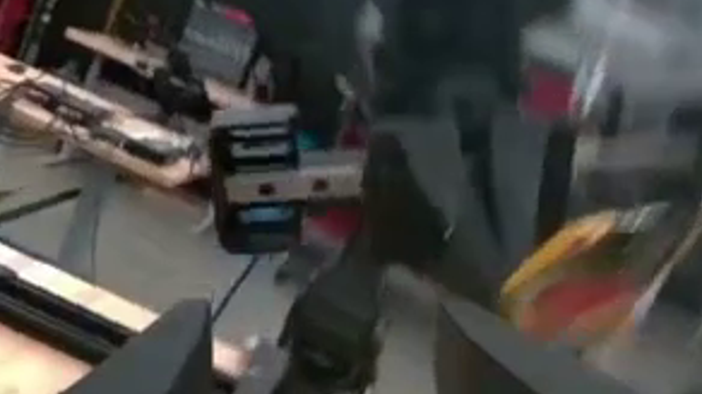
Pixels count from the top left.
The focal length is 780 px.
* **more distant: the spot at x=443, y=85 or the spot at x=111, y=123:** the spot at x=111, y=123
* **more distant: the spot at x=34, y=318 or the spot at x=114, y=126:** the spot at x=114, y=126
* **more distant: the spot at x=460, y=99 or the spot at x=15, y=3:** the spot at x=15, y=3
